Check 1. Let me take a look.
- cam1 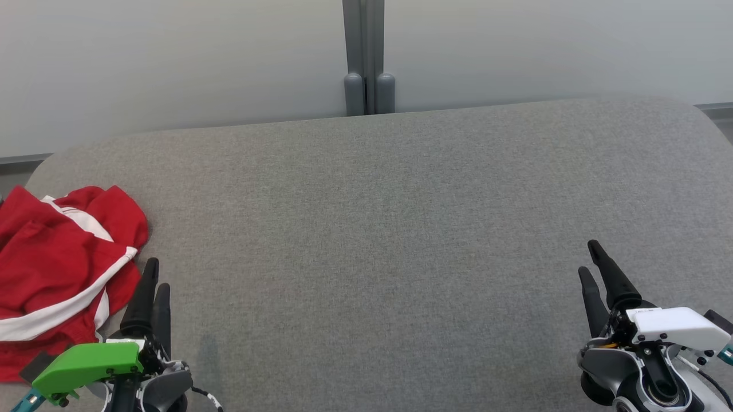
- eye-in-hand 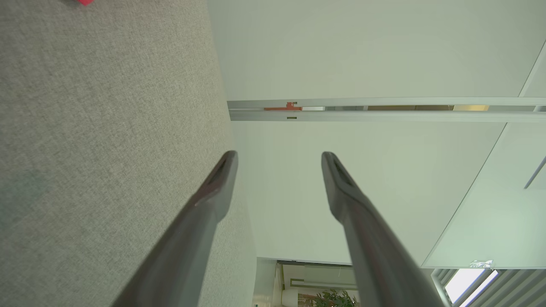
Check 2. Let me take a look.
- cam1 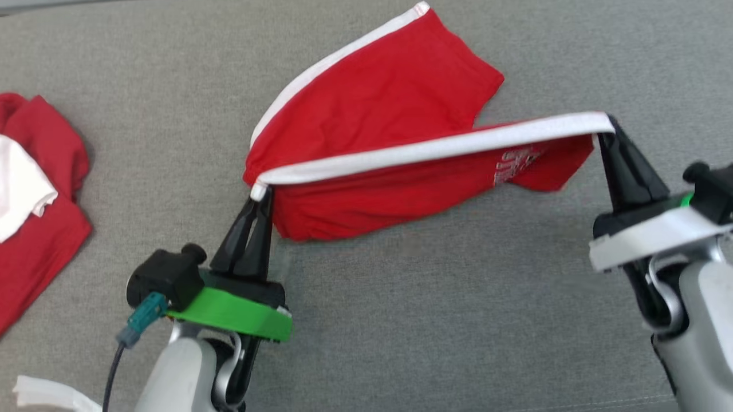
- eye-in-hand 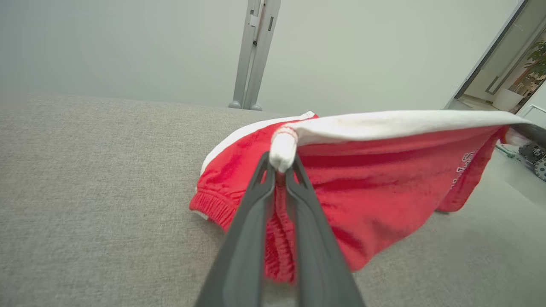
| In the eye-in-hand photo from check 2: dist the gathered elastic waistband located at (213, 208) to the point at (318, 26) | 24.3 in |
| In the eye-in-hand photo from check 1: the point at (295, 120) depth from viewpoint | 29.9 in |
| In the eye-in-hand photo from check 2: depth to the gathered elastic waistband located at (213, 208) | 5.9 in |
